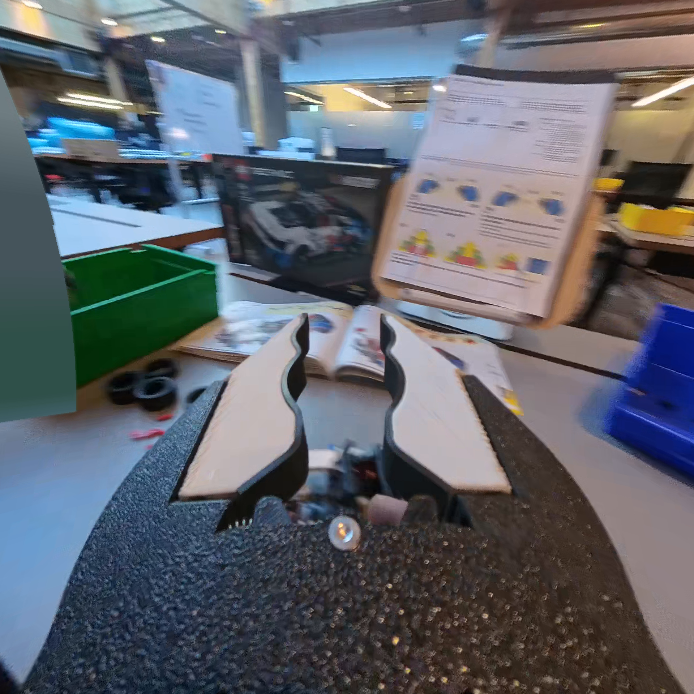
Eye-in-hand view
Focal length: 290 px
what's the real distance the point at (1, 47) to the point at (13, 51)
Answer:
My estimate is 0.4ft.
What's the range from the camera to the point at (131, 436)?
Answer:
About 1.1ft from the camera.
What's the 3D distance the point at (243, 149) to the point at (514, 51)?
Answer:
My estimate is 16.2ft.
